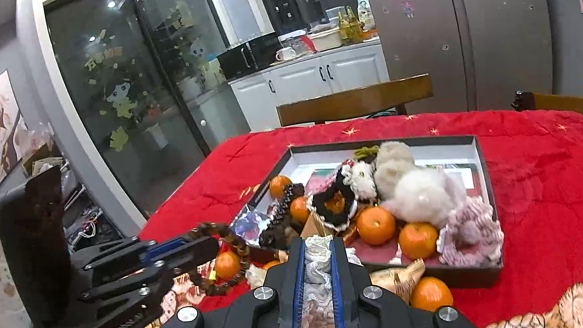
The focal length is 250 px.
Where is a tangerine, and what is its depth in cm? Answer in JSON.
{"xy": [375, 223], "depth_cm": 24.8}
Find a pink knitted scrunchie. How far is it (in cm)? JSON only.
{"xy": [490, 237], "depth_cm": 16.0}
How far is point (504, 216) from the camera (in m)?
0.224
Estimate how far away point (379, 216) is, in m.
0.249
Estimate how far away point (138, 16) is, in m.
1.173
